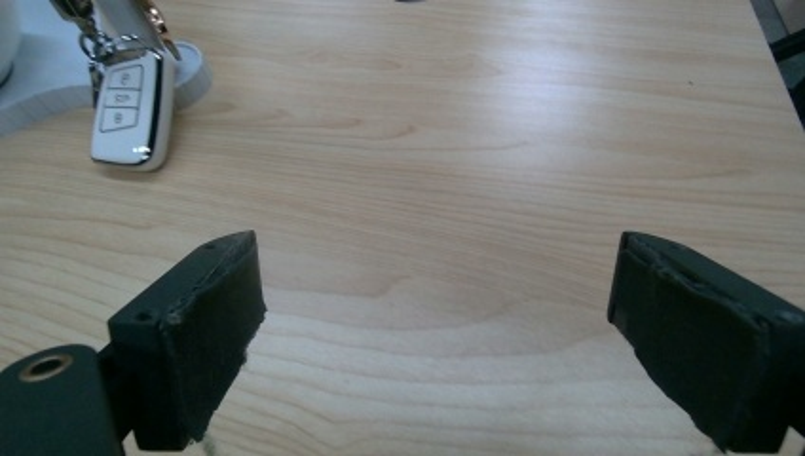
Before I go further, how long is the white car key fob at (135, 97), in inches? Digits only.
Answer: 2.6
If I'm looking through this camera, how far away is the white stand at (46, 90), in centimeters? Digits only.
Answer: 26.0
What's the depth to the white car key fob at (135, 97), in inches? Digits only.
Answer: 8.8
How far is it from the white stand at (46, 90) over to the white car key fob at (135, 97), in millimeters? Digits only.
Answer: 91
